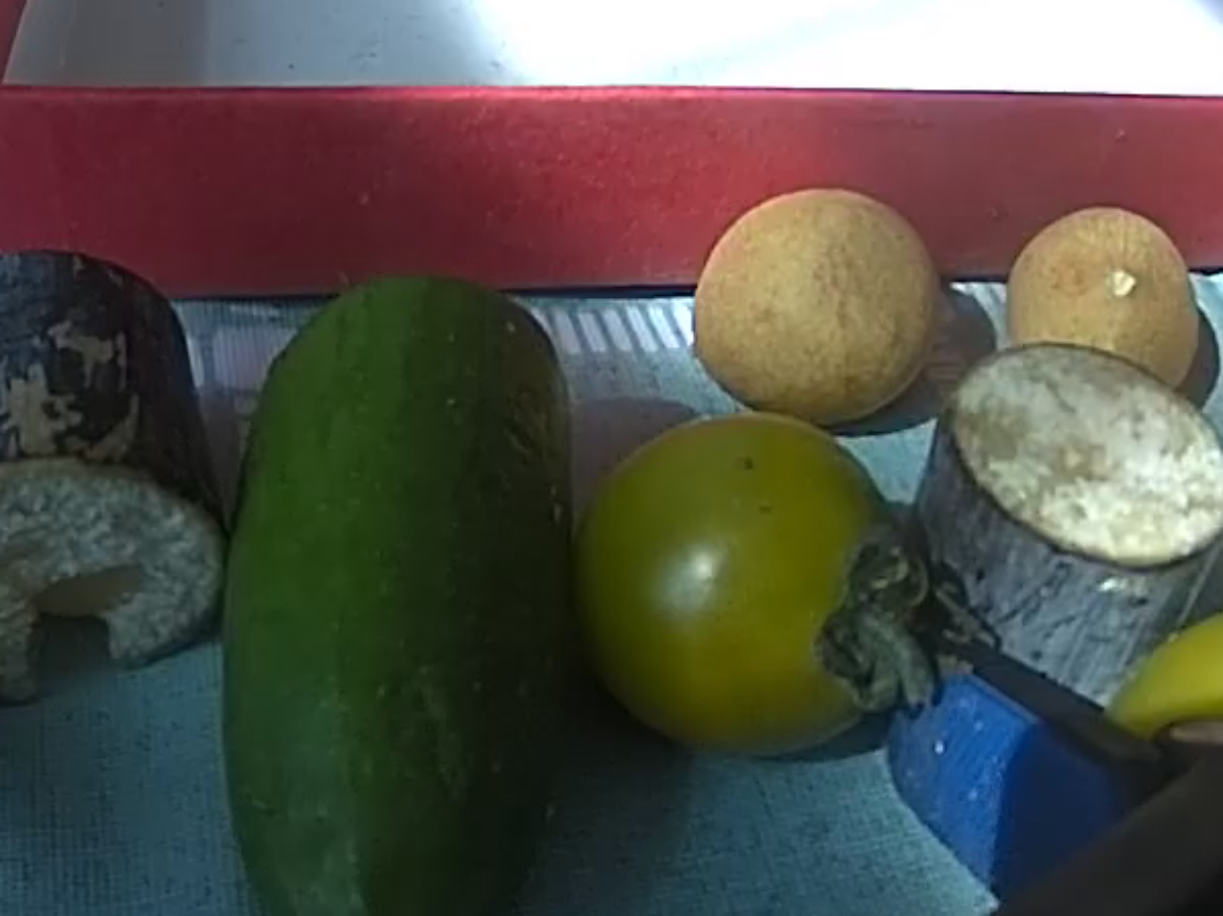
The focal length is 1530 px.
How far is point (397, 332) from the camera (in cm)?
15.2
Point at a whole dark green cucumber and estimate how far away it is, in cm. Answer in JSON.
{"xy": [395, 632], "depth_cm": 12.6}
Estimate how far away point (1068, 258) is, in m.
0.182
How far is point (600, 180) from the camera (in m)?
0.191
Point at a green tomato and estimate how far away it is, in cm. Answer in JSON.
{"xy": [733, 581], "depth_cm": 13.2}
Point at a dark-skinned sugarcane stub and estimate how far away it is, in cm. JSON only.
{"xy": [58, 489], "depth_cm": 14.0}
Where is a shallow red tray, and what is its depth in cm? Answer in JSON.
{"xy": [434, 180], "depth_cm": 19.0}
